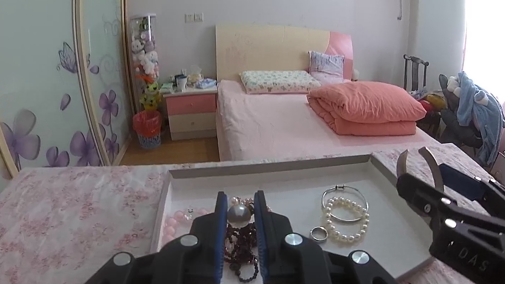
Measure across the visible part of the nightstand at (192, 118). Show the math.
Physical size: about 46.7 cm
Edge pixels: (189, 87), (194, 138)
Apparent size = sqrt((194 - 189)^2 + (138 - 87)^2) = 51 px
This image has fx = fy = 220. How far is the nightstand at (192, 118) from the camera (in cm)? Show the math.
Depth = focal length * physical size / apparent size = 220 * 46.7 / 51 = 201.5 cm
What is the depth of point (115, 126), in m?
1.643
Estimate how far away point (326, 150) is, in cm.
101.5
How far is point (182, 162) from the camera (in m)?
1.679
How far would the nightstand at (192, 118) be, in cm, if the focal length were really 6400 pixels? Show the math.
Depth = focal length * physical size / apparent size = 6400 * 46.7 / 51 = 5860.4 cm
